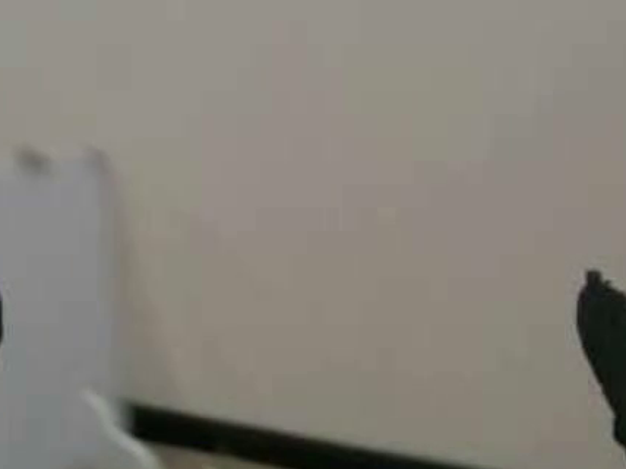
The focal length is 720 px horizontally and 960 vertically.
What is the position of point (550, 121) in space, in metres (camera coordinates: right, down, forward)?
(0.289, -0.102, 0.924)

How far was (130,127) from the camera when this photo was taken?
3.776ft

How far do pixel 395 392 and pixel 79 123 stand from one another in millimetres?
618

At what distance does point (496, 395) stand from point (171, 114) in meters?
0.578

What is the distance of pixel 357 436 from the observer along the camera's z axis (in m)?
1.098

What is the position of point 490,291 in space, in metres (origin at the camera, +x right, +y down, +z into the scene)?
(0.235, 0.060, 0.987)

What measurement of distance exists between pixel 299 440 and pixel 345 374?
120mm

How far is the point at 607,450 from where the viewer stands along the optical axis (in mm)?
967

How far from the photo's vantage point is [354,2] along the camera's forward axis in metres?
0.987

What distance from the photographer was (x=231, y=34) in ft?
3.476

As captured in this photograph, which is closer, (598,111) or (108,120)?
(598,111)

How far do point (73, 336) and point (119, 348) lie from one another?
12.3cm

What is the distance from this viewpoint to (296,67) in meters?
1.032

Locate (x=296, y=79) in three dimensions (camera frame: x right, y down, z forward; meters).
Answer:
(-0.027, -0.164, 1.035)

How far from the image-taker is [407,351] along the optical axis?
41.13 inches

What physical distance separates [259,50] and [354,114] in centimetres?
15.8

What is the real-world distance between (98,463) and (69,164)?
0.372m

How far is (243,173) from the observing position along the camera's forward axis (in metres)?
1.091

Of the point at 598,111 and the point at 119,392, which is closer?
the point at 598,111

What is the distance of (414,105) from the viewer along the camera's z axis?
0.981 metres

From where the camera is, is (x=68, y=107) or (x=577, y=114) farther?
(x=68, y=107)
